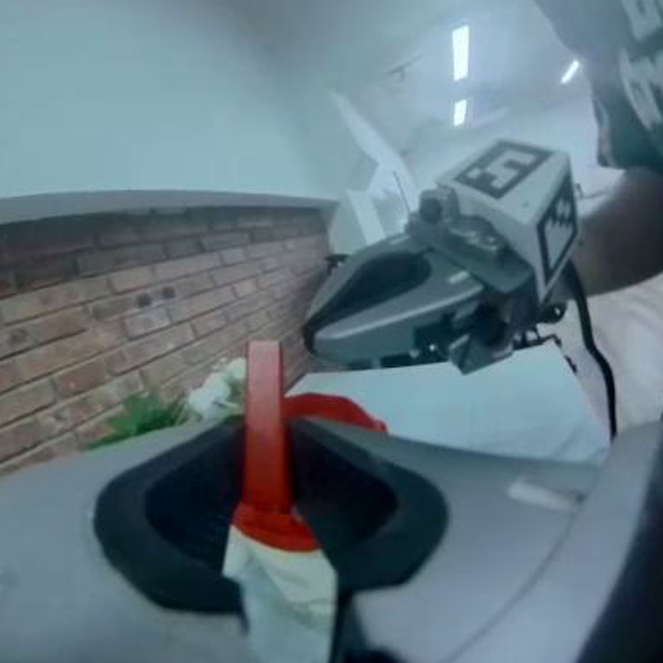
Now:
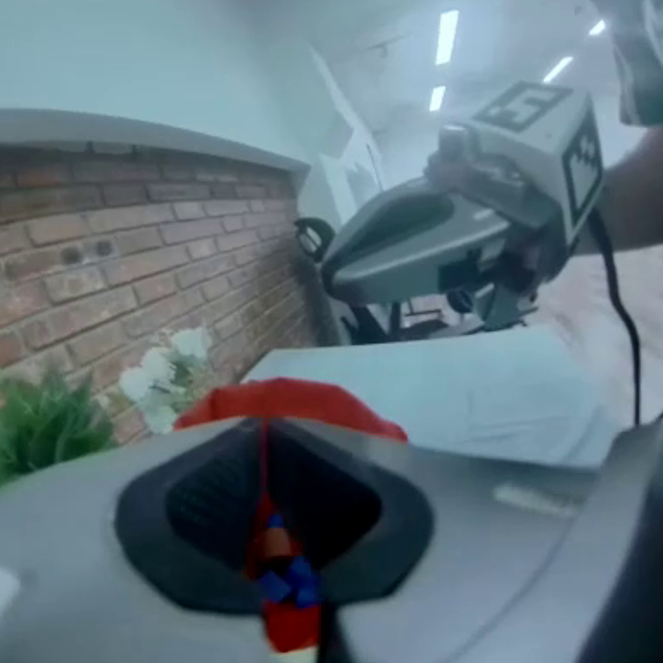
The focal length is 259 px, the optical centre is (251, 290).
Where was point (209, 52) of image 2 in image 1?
[241, 112]
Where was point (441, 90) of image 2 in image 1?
[463, 104]
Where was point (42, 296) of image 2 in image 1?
[122, 333]
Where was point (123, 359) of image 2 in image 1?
[183, 382]
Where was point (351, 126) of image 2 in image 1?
[375, 159]
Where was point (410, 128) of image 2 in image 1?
[435, 145]
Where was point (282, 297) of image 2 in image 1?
hidden
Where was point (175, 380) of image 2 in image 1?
[230, 398]
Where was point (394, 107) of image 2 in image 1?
[418, 127]
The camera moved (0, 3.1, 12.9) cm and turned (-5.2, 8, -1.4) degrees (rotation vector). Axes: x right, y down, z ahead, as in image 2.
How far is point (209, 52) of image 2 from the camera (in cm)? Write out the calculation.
Match in image 1: (241, 112)
Lens distortion: too large to triangulate
Estimated depth ≈ 70.7 cm
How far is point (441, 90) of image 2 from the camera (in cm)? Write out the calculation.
Match in image 1: (463, 104)
Lens distortion: too large to triangulate
Estimated depth ≈ 290.6 cm
